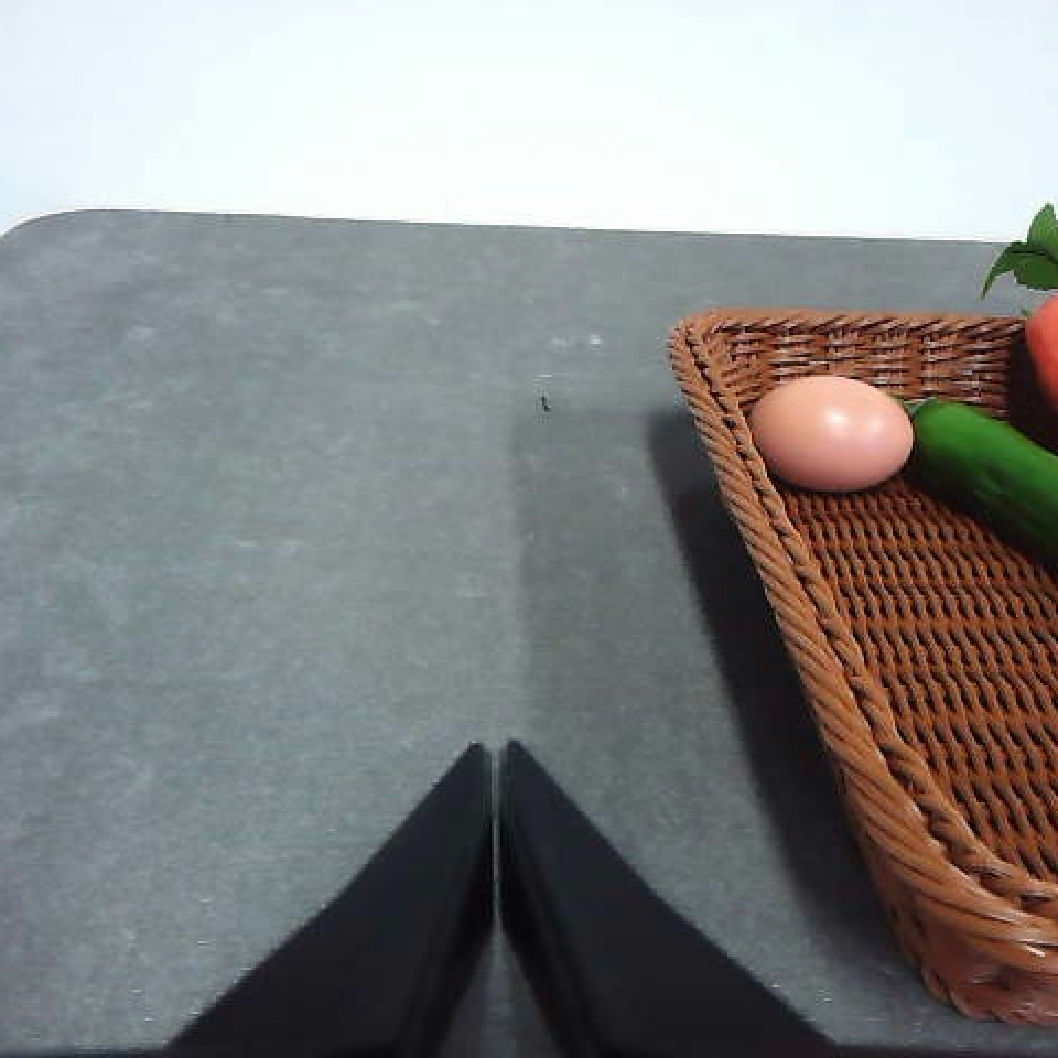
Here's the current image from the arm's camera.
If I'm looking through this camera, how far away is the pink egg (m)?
0.393m.
